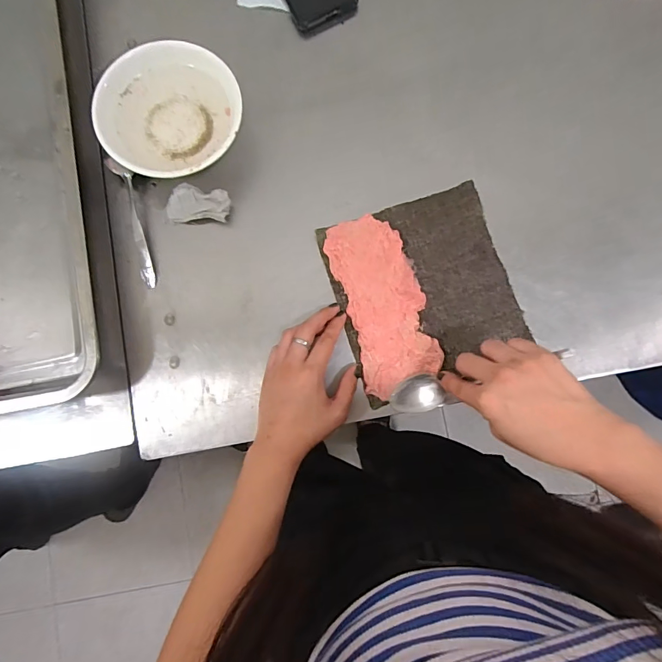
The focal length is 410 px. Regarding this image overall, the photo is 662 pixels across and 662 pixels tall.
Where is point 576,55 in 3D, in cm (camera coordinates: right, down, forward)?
(28.0, -31.4, 46.5)

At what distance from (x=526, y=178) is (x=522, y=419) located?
0.283 metres

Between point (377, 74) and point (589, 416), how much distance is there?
0.418 meters

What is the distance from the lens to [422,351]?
411 mm

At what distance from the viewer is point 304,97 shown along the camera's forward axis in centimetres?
46.6

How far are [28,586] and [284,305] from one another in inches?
49.71

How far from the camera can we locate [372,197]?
0.454m

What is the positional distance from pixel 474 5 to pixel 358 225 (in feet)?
0.990

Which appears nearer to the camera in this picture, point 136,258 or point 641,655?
point 641,655

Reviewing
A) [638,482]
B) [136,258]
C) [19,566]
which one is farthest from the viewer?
[19,566]

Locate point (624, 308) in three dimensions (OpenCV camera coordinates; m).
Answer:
(0.310, -0.024, 0.431)

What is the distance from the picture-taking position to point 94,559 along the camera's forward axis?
1221 mm

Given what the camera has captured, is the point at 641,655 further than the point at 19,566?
No

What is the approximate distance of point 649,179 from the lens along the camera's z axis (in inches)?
17.48

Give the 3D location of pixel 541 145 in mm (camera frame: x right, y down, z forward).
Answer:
(232, -205, 448)

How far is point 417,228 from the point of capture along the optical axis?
17.27 inches

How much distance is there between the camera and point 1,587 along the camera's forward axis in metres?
1.066

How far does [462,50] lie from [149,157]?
0.371 metres

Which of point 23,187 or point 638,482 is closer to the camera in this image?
point 638,482

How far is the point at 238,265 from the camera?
1.440 feet

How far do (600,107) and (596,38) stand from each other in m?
0.088

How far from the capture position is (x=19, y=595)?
110.9cm

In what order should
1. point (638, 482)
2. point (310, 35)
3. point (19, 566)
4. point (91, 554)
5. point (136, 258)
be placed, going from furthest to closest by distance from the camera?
point (91, 554)
point (19, 566)
point (310, 35)
point (136, 258)
point (638, 482)
